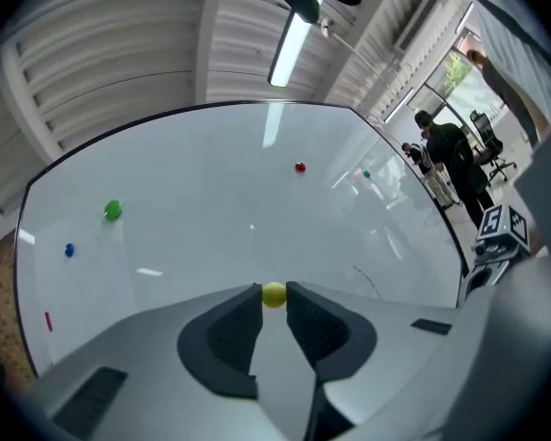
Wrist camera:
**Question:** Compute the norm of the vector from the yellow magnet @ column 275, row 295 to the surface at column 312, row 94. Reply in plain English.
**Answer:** The estimated distance from the surface at column 312, row 94 to the yellow magnet @ column 275, row 295 is 298.8cm.

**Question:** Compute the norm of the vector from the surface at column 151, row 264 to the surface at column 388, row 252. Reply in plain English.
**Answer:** The estimated distance from the surface at column 388, row 252 to the surface at column 151, row 264 is 41.1cm.

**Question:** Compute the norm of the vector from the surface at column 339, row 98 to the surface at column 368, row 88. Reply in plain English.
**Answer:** The estimated distance from the surface at column 368, row 88 to the surface at column 339, row 98 is 102.3cm.

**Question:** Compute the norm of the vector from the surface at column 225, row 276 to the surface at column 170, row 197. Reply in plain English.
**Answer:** The estimated distance from the surface at column 170, row 197 to the surface at column 225, row 276 is 14.3cm.

